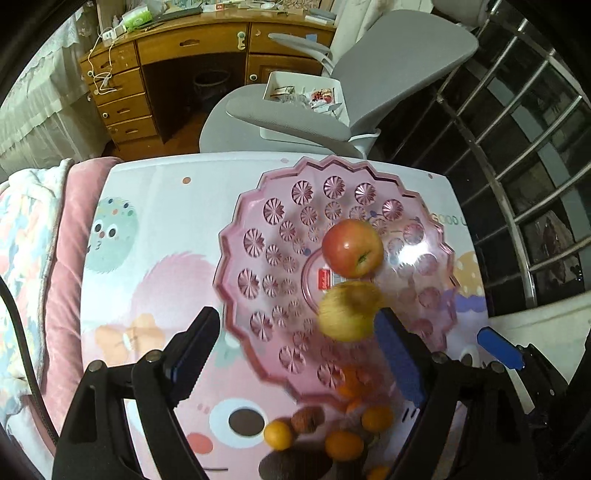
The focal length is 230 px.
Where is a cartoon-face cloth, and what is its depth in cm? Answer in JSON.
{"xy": [142, 337], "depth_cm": 21.1}
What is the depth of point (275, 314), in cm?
22.4
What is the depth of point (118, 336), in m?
0.20
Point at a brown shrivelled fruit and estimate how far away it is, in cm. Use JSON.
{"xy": [306, 419], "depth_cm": 19.1}
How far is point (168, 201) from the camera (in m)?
0.27
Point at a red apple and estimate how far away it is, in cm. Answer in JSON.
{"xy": [351, 245], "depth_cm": 23.5}
